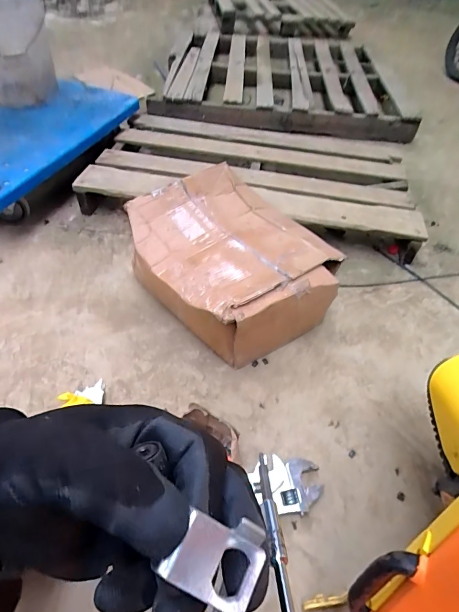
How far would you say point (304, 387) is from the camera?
2.893 ft

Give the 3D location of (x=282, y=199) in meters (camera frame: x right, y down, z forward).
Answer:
(0.176, -0.352, 1.240)

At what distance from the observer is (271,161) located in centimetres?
141.6

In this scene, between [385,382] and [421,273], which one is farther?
[421,273]

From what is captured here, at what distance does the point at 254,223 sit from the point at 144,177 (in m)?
0.497

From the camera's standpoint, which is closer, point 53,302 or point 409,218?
point 53,302

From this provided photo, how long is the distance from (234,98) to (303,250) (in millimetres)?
1156

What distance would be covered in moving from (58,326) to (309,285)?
68.2cm

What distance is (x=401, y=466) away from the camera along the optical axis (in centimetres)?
77.4

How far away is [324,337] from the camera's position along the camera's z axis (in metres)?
0.985

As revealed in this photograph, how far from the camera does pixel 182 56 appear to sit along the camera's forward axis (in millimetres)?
1861

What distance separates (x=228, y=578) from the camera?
0.144 metres

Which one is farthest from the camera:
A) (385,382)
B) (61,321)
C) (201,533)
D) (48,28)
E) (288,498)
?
(48,28)

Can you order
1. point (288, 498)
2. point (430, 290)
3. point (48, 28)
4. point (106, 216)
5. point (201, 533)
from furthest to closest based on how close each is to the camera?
point (48, 28) > point (106, 216) > point (430, 290) > point (288, 498) > point (201, 533)

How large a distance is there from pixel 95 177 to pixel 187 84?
0.826 metres

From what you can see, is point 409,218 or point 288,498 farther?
point 409,218

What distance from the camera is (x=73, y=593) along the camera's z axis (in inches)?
23.35

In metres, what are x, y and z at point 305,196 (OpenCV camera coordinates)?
(0.253, -0.363, 1.246)

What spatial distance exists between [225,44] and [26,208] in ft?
6.480

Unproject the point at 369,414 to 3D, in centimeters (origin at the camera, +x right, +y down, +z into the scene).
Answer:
(32.0, 24.8, 85.9)

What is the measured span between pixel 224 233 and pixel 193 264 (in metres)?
0.124

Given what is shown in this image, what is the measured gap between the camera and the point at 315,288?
2.704ft

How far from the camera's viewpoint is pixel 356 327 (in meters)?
1.021
